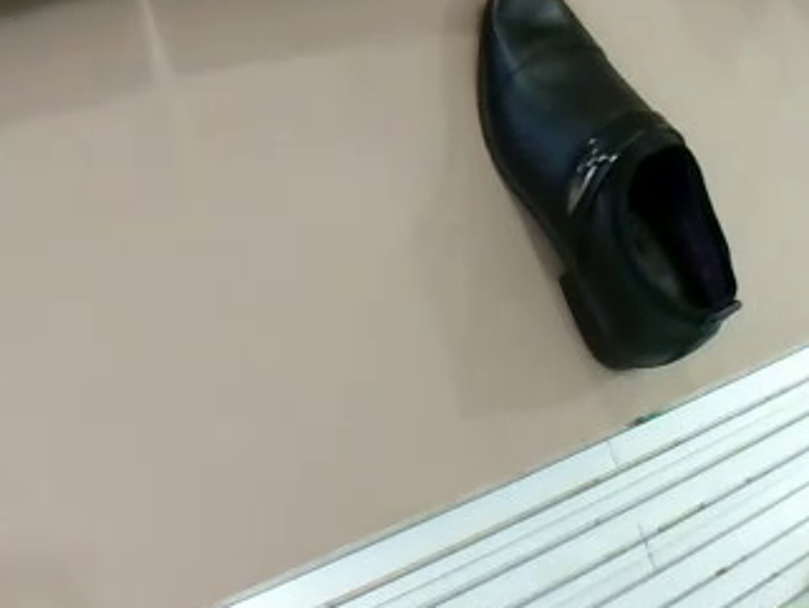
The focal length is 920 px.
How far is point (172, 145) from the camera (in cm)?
47.7
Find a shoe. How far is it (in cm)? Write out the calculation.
Location: (593, 165)
Edges: (525, 203), (671, 128)
Size in pixels = √((671 - 525)² + (203 - 128)²) = 164 px
True size ≈ 9.9 cm
Distance from the camera = focal length · true size / size in pixels = 920 · 9.9 / 164 = 55.5 cm
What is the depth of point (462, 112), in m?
0.565
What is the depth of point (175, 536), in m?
0.450
